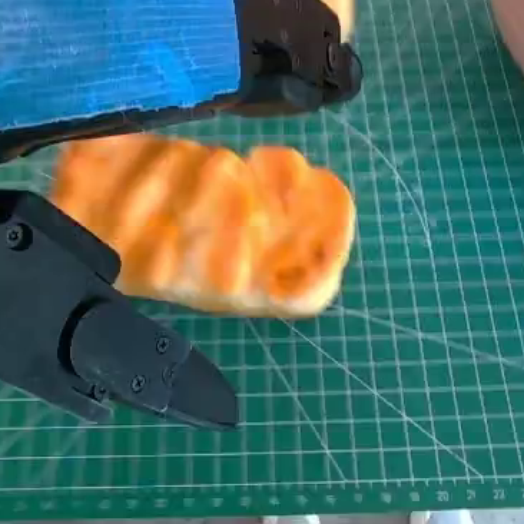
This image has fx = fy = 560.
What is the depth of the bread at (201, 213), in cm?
18.9
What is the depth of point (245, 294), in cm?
18.3
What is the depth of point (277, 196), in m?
0.194
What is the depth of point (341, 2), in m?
0.228
